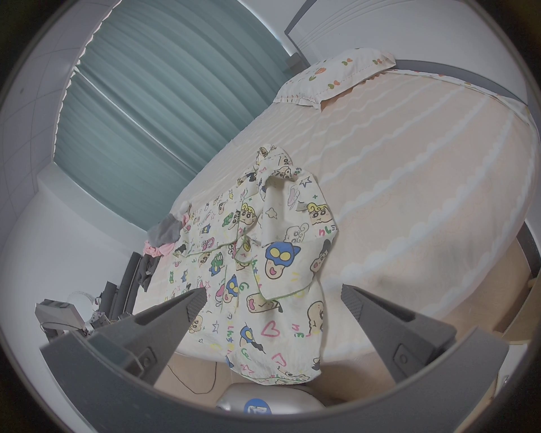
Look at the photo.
1. Please tell me the depth of point column 232, row 83 as seen from the camera. Answer in a sentence.
It's roughly 108.7 centimeters from the lens.
2. checking depth order, point column 160, row 136 or point column 364, row 210 nearer the camera? Tell me briefly.
Point column 364, row 210, I think.
3. How far into the scene is point column 206, row 97, counting from the camera? Answer in a sentence.
It's 112.6 centimeters away.
